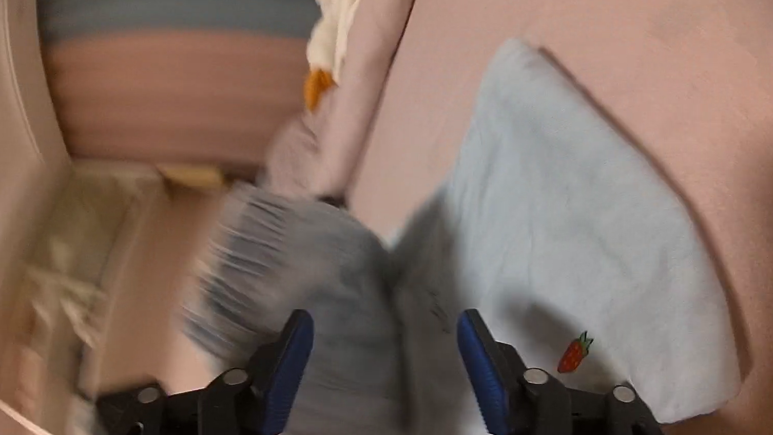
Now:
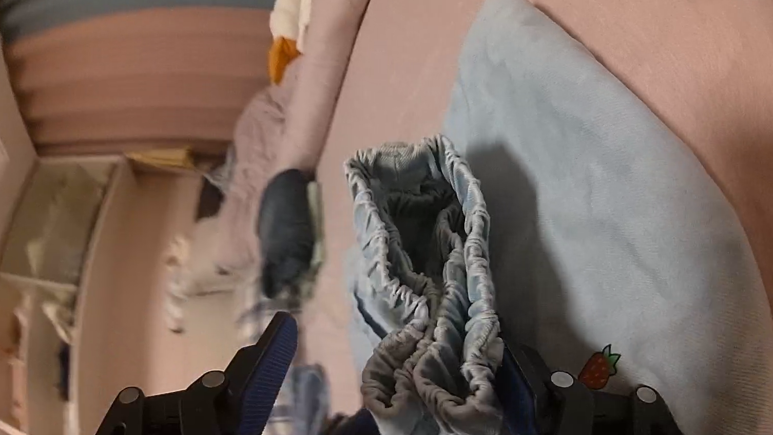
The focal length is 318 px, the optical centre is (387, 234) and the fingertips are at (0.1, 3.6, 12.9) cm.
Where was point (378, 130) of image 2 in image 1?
[408, 158]
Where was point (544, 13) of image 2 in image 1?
[545, 56]
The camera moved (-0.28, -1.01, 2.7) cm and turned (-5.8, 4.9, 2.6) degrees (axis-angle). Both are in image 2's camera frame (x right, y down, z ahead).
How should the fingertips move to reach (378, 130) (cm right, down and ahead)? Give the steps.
Match in image 1: (408, 158)
Lens distortion: small
Without the rotation = (408, 158) rotated by (5.8, -4.9, -2.6) degrees = (377, 123)
Parallax in y = 123 - 130 = -7 px, too small to triangulate
Depth ≈ 34.8 cm
Right of the camera ≈ -1.0 cm
Down from the camera ≈ -11.8 cm
Offset = (right, down, depth) - fingertips = (-1.0, -11.8, 34.8) - (0.1, 3.6, 12.9) = (-1.1, -15.4, 21.9) cm
Between the fingers? no
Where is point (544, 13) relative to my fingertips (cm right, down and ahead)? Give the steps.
Match in image 1: (545, 56)
Lens distortion: too large to triangulate
Depth ≈ 11.7 cm
Right of the camera ≈ 7.9 cm
Down from the camera ≈ -11.2 cm
Offset = (right, down, depth) - fingertips = (7.9, -11.2, 11.7) - (0.1, 3.6, 12.9) = (7.8, -14.8, -1.2) cm
Between the fingers? no
